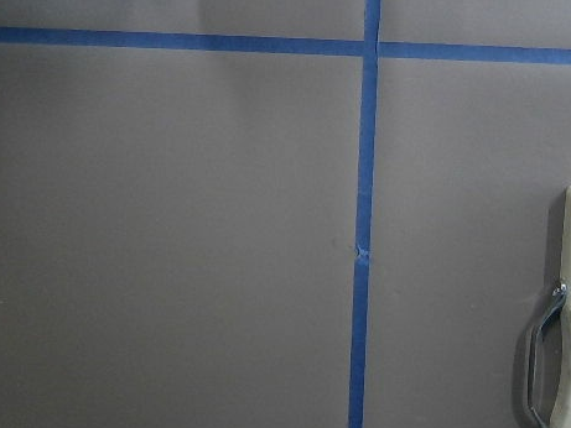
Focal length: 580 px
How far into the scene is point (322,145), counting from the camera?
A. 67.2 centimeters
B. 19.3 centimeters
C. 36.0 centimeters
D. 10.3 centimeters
C

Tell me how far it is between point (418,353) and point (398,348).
1.3 centimeters

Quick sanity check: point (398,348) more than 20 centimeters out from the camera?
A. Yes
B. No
A

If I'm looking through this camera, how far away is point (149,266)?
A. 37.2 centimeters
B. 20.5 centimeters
A

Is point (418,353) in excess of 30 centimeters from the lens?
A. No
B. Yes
B

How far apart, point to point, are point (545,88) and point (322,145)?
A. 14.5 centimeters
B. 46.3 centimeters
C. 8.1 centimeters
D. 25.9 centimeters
A

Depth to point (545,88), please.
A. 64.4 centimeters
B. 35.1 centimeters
B

